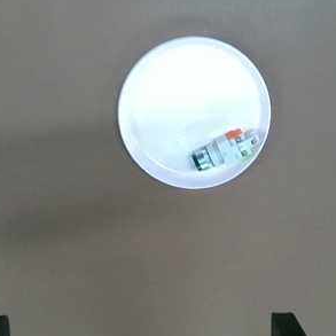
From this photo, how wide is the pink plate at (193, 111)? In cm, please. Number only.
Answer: 18.5
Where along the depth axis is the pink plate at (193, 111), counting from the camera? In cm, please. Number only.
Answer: 55.1
